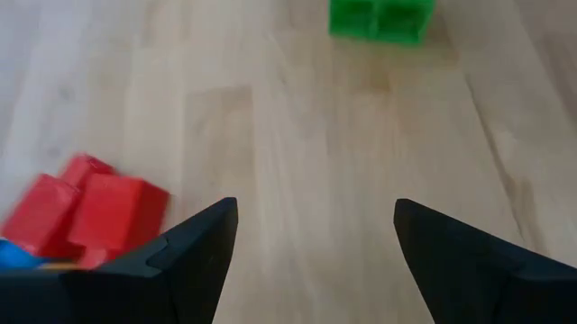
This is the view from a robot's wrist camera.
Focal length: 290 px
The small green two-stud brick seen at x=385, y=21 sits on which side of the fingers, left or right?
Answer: right
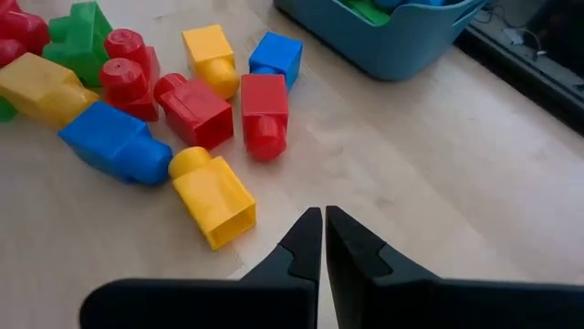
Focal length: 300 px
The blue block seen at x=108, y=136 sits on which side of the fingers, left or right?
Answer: left
